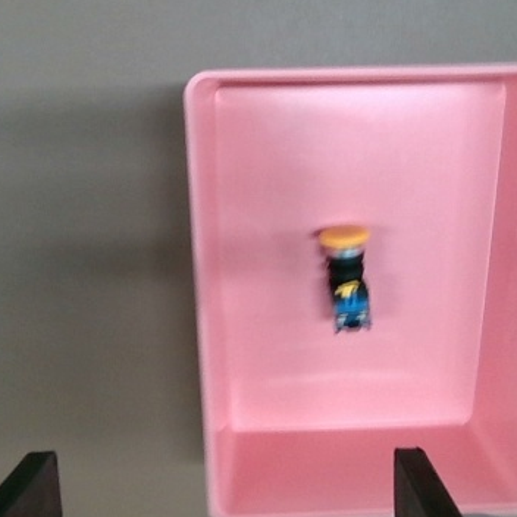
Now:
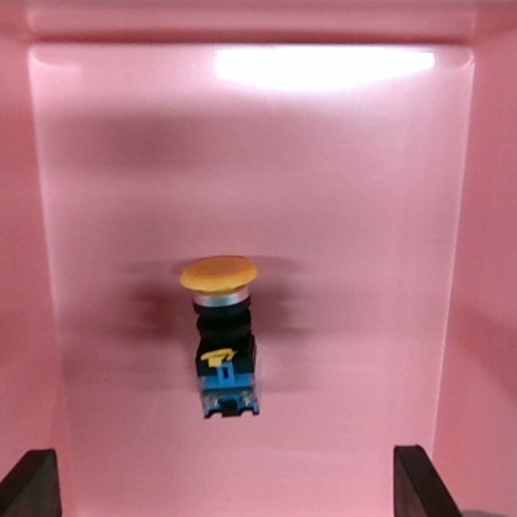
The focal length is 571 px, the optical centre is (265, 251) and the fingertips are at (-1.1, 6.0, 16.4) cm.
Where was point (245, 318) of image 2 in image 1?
[360, 265]
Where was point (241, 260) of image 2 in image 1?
[357, 226]
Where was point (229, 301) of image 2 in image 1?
[351, 255]
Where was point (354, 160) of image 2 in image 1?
[428, 159]
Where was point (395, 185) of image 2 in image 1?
[455, 173]
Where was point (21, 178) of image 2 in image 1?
[215, 170]
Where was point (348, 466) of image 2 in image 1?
[425, 365]
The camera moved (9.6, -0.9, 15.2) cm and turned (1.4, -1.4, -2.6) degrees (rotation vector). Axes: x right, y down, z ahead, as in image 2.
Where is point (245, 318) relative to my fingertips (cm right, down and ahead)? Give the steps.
Same point in image 1: (360, 265)
Lens distortion: small
Corrected for the turn = (360, 265) rotated by (-1.4, 1.4, 2.6) degrees = (373, 284)
Shift in x = 373 − 245 = 128 px
Pixels from centre = 373 − 265 = 108 px
Depth = (focal length × move right − pixels from centre × move ahead) / shift = (571 × 9.6 − 108 × 15.2) / 128 = (5481.6 − 1641.6) / 128 = 3840 / 128 = 30.0 cm
Right of the camera = (x − centre x) × depth / focal length = (245 − 265) × 30.0 / 571 = -1.1 cm
Down from the camera = (y − centre y) × depth / focal length = (318 − 251) × 30.0 / 571 = 3.5 cm
From the fingertips = (right, down, depth) − fingertips = (-1.1, 3.5, 30.0) − (-1.1, 6.0, 16.4) = (0.0, -2.5, 13.6) cm
Would closing now pinch that exact spot? no
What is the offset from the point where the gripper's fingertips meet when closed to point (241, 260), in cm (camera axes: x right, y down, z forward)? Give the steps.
Same point in image 1: (357, 226)
Lens distortion: small
Corrected for the turn = (357, 226) rotated by (-1.4, 1.4, 2.6) degrees = (372, 244)
Shift in x = 372 − 241 = 131 px
Pixels from centre = 372 − 265 = 107 px
Depth = (focal length × move right − pixels from centre × move ahead) / shift = (571 × 9.6 − 107 × 15.2) / 131 = (5481.6 − 1626.4) / 131 = 3855.2 / 131 = 29.4 cm
Right of the camera = (x − centre x) × depth / focal length = (241 − 265) × 29.4 / 571 = -1.2 cm
Down from the camera = (y − centre y) × depth / focal length = (260 − 251) × 29.4 / 571 = 0.5 cm
From the fingertips = (right, down, depth) − fingertips = (-1.2, 0.5, 29.4) − (-1.1, 6.0, 16.4) = (-0.1, -5.5, 13.0) cm
Would closing now pinch that exact spot? no
